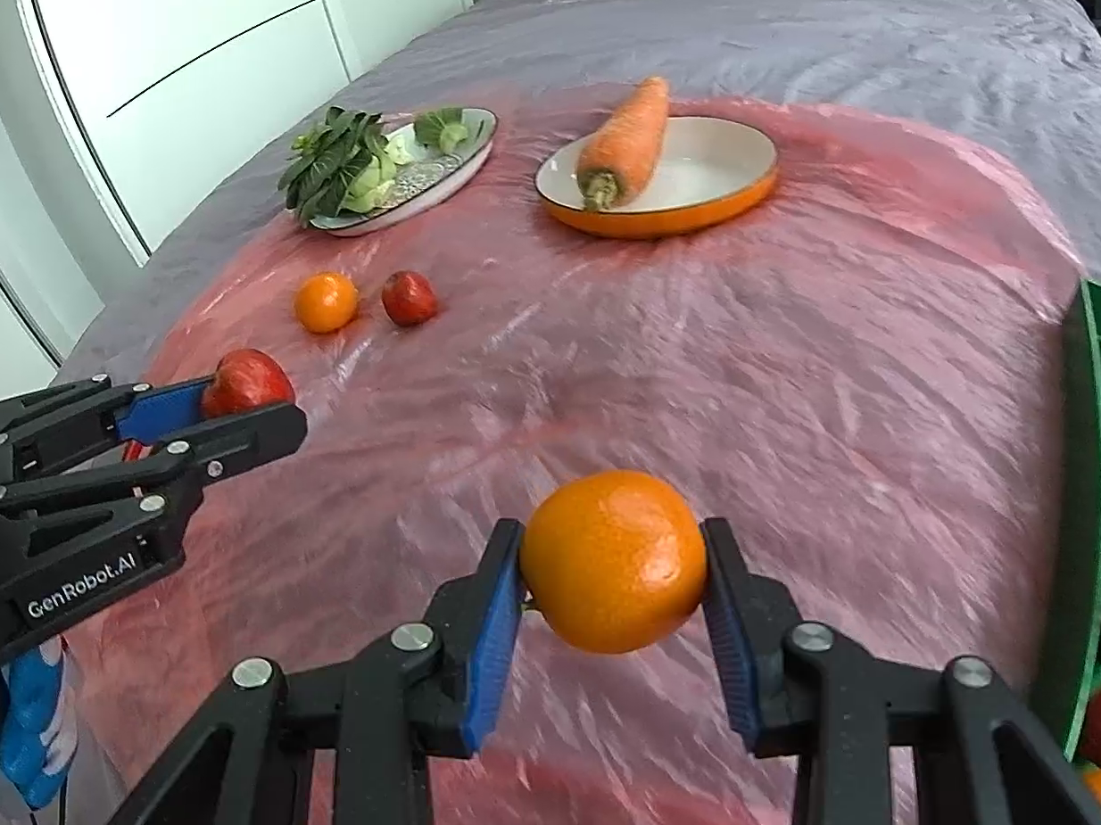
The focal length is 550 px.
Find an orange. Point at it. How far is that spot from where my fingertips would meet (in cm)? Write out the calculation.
Where the fingertips would meet: at (614, 541), depth ≈ 12.9 cm
Orange: at (614, 560), depth ≈ 9.8 cm
Ahead = object depth − fingertip depth = 9.8 − 12.9 = -3.1 cm
Right of the fingertips ≈ 0.0 cm
Down from the fingertips ≈ -0.5 cm
Distance = √(ahead² + right² + down²) = √((-3.1)² + 0.0² + (-0.5)²) = 3.1 cm
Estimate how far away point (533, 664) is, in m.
0.162
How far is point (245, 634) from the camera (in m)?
0.178
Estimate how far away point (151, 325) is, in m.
0.381
